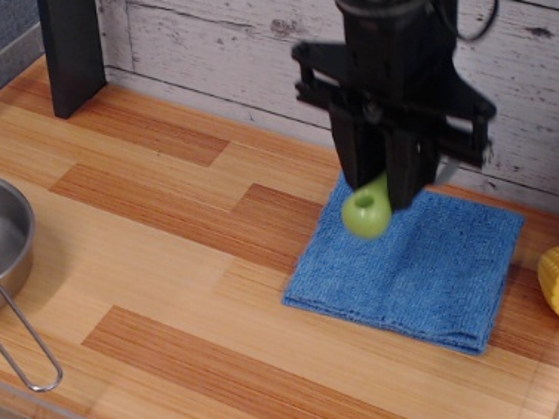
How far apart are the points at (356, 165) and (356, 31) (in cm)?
7.5
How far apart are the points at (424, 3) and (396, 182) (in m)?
0.09
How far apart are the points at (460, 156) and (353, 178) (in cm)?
6.2
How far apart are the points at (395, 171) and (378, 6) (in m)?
0.08
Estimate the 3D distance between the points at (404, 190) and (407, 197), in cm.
0.5
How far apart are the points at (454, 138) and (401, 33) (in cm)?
5.5
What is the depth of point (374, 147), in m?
0.44
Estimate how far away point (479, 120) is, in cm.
37.3
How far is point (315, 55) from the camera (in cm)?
41.5
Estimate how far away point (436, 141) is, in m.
0.40
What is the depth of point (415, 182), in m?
0.41
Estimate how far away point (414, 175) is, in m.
0.41
